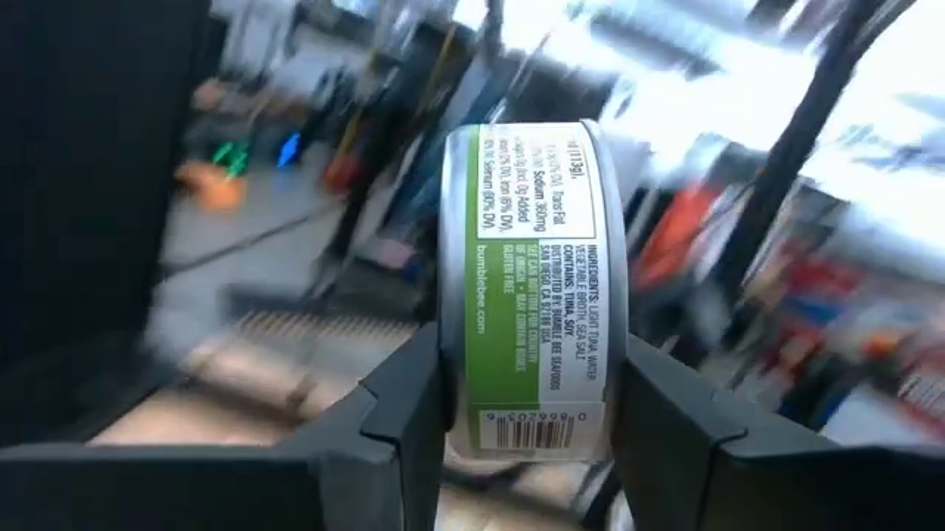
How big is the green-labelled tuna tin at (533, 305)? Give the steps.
Physical span ~ 6.9 cm
Opposite edges: (530, 125), (536, 460)
Apparent span = sqrt((536 - 530)**2 + (460 - 125)**2) = 335 px
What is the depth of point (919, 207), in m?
3.060
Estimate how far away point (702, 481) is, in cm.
6.2
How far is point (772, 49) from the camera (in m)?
3.223
